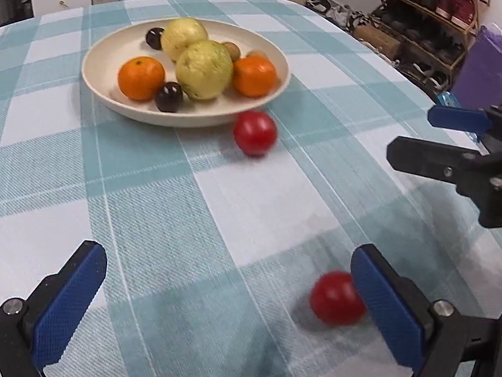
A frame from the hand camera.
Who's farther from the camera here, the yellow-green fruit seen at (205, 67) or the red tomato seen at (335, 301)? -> the yellow-green fruit
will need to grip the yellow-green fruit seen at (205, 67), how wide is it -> ~2.2 inches
